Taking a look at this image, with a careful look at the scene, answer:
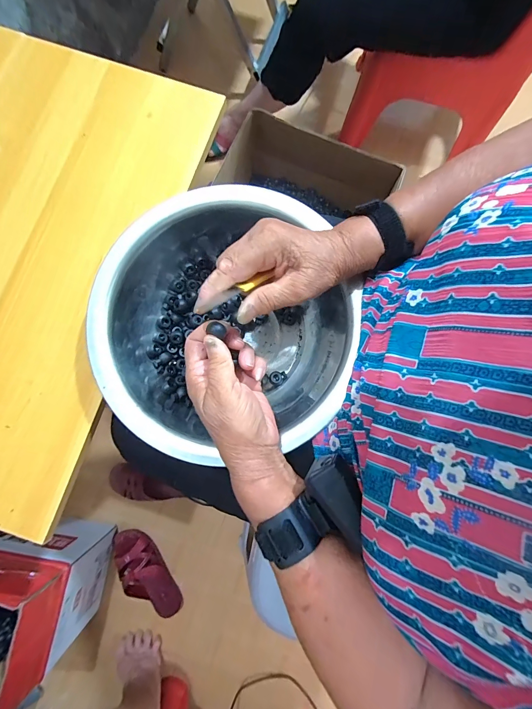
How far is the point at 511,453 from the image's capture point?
14.3 cm

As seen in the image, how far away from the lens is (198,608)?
78.1cm

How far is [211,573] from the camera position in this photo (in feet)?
2.621

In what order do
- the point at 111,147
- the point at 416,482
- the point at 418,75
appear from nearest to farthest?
the point at 416,482, the point at 111,147, the point at 418,75

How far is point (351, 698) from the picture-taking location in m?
0.195

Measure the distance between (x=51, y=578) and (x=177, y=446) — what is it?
0.505m

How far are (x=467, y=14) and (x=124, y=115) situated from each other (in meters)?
0.711

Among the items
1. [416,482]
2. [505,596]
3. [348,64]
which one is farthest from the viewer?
[348,64]

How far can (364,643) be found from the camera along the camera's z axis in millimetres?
201

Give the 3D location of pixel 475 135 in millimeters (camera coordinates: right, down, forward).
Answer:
(566, -592, 816)

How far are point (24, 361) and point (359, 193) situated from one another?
0.819m

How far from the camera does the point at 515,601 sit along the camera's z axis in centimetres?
13.2

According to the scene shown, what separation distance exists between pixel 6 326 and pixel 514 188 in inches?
20.03

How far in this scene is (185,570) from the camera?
0.785 meters

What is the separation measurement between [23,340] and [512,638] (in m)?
0.485

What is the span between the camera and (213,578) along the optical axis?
2.614 ft

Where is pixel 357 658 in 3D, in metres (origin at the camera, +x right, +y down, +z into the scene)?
(0.060, 0.200, 0.198)

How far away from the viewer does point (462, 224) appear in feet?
0.629

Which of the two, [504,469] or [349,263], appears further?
[349,263]

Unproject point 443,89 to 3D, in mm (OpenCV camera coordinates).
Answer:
(432, -645, 735)

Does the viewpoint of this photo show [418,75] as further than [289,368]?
Yes

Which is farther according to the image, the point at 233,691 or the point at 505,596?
the point at 233,691

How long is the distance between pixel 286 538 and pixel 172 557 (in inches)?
28.58
